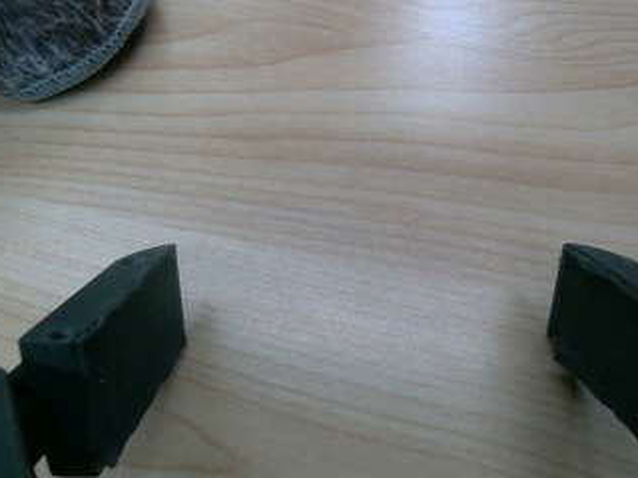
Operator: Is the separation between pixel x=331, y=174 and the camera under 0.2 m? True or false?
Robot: True.
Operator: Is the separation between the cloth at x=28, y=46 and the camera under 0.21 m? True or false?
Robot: True.
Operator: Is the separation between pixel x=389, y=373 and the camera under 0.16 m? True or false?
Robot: True.
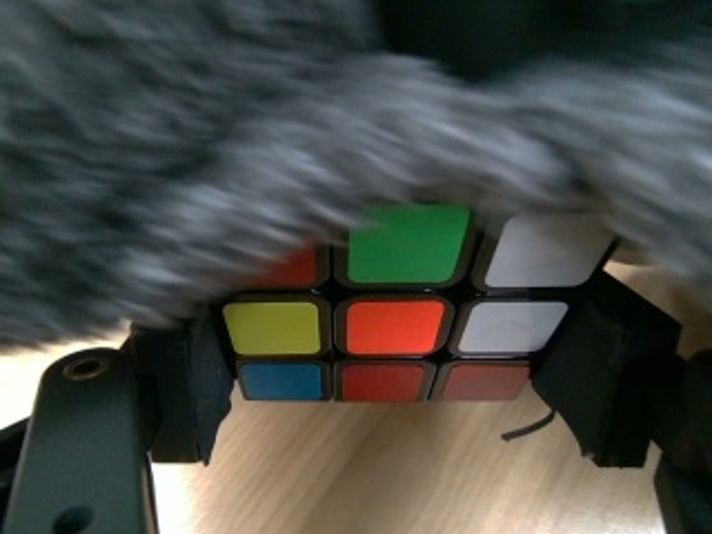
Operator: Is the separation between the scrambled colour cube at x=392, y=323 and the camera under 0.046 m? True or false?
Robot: False.
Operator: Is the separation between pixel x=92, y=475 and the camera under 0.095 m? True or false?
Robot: True.
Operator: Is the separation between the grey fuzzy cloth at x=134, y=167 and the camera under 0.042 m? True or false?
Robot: False.
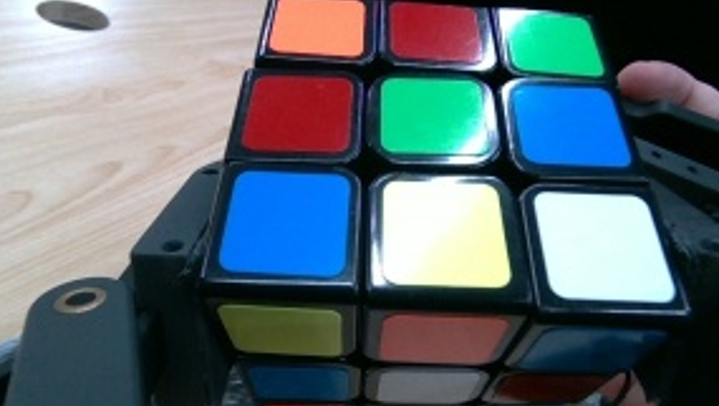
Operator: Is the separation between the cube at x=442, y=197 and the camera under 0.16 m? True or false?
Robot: True.
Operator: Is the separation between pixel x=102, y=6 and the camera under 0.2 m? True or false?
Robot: False.
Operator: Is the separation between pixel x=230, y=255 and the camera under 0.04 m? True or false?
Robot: False.
